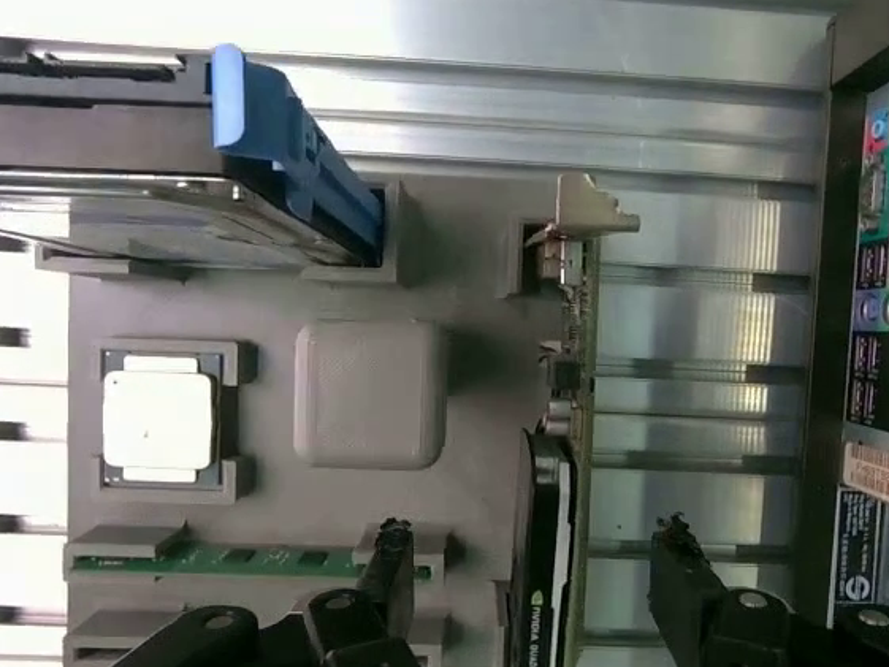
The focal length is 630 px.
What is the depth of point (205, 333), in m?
0.255
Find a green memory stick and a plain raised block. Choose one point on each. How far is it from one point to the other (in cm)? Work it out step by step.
Green memory stick: pixel (222, 560), depth ≈ 24.4 cm
Plain raised block: pixel (368, 393), depth ≈ 11.9 cm
Difference across the image ≈ 11.3 cm
Depth difference = 24.4 - 11.9 = 12.5 cm
Total distance = √(difference across the image² + depth difference²) = √(11.3² + 12.5²) = 16.9 cm
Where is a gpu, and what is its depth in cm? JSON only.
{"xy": [557, 506], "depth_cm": 18.6}
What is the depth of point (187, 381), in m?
0.243
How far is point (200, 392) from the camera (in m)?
0.243
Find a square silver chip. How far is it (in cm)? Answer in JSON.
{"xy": [156, 420], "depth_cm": 24.2}
